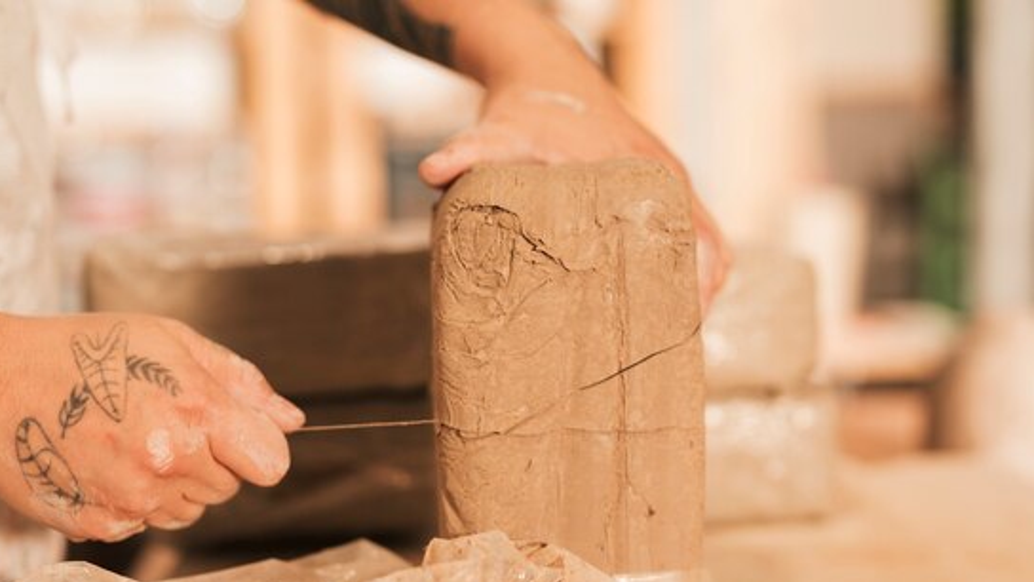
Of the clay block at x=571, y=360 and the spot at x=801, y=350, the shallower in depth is the clay block at x=571, y=360.
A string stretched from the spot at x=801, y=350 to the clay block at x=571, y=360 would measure 0.354 meters.
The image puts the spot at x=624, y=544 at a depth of 0.807 meters.
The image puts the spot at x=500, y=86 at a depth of 0.892 meters.
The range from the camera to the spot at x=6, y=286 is 0.878 meters.
